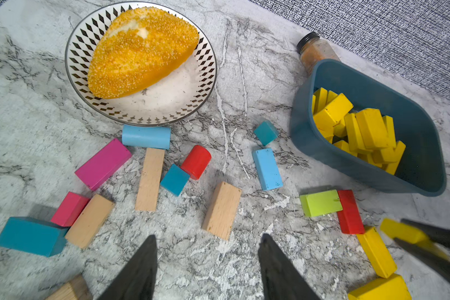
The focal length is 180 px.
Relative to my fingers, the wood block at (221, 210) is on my right.
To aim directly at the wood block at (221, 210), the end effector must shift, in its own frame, down.
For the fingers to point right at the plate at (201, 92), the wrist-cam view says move up.
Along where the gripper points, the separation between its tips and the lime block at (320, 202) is 14.1 centimetres.
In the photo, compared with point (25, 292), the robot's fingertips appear higher.
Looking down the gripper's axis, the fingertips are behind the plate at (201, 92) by 21.2 centimetres.
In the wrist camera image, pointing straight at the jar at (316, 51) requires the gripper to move up.
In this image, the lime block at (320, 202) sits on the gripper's right.
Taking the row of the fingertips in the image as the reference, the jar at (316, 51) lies above it.
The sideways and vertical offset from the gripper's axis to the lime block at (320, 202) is 17.0 centimetres to the right and 11.5 centimetres down.
